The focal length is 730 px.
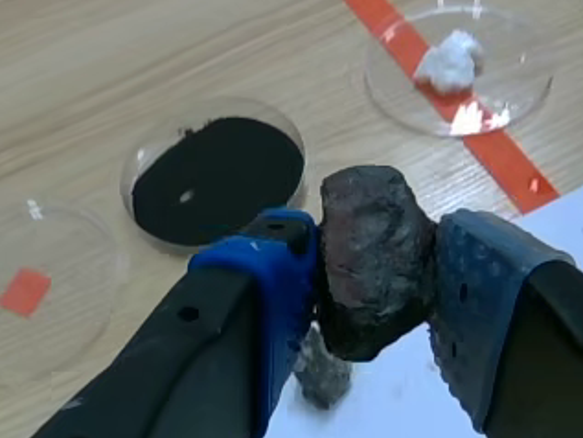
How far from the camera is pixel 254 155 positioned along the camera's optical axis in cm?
34.4

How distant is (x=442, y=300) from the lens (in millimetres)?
126

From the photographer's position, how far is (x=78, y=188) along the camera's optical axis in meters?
0.35

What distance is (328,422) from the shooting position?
0.880 feet

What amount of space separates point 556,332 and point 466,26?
0.30m

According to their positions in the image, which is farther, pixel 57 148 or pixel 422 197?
pixel 57 148

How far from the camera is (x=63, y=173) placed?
35.9cm

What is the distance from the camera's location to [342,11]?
1.304 feet

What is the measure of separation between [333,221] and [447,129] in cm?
22.9

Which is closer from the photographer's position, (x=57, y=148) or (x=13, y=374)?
(x=13, y=374)

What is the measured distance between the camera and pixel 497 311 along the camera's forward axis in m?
0.11

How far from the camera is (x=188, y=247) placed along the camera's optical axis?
32.0 cm

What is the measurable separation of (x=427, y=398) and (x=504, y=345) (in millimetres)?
165

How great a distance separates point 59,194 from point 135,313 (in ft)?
0.27

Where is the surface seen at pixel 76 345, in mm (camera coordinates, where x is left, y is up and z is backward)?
(91, -53, -303)

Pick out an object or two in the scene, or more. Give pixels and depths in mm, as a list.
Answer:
- dark reddish-brown mineral [376,260]: 121 mm

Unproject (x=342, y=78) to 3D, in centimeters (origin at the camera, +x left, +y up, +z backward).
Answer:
(-2.6, 7.1, -36.9)

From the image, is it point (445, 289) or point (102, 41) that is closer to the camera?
point (445, 289)
